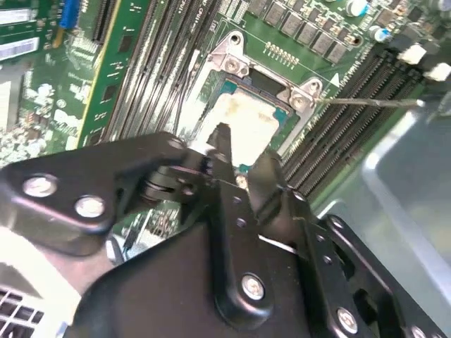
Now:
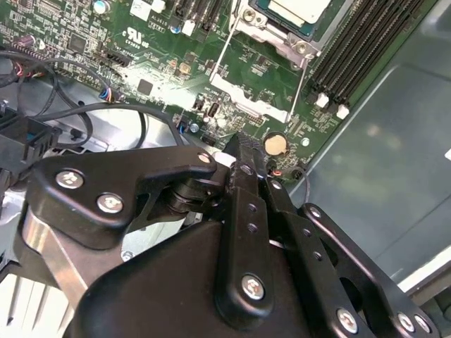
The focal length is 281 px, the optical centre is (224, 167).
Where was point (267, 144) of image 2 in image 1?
hidden
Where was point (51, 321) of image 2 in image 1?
out of view
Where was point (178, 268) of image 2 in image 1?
on the gripper
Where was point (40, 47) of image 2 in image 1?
out of view
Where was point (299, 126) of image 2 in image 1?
hidden
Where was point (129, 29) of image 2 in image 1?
hidden
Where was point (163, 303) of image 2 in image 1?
on the gripper
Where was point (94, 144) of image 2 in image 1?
hidden
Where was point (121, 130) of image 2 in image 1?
hidden
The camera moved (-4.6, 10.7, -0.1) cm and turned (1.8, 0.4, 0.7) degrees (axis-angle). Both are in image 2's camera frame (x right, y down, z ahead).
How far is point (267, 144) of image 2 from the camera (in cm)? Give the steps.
Match in image 1: hidden, so can't triangulate
Depth ≈ 24.9 cm
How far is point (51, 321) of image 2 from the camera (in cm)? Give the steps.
Match in image 1: out of view, so can't triangulate
Depth ≈ 44.5 cm
